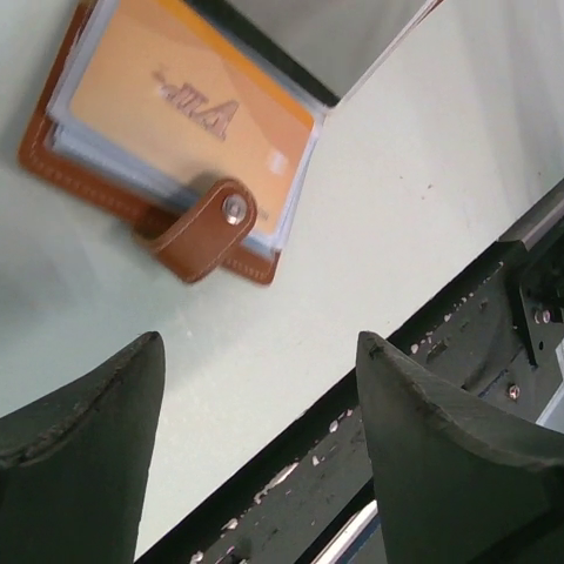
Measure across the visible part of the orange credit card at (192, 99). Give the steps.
True span: about 8.4 cm
Endpoints: (98, 42), (300, 165)
Span in pixels = sqrt((300 - 98)^2 + (165 - 42)^2) = 237 px
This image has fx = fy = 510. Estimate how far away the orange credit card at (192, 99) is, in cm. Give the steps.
Distance from the camera = focal length * true span / span in pixels = 510 * 8.4 / 237 = 18.1 cm
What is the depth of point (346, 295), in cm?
23.7
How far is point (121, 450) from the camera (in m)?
0.105
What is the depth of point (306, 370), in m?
0.223
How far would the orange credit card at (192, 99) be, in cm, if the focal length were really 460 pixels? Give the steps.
Distance from the camera = focal length * true span / span in pixels = 460 * 8.4 / 237 = 16.3 cm
